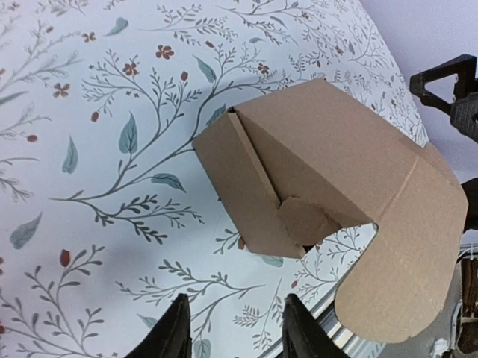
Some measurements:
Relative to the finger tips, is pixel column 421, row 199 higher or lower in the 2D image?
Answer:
Higher.
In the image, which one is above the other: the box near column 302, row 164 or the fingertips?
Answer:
The box near column 302, row 164.
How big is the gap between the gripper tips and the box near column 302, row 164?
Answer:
About 7.4 centimeters.
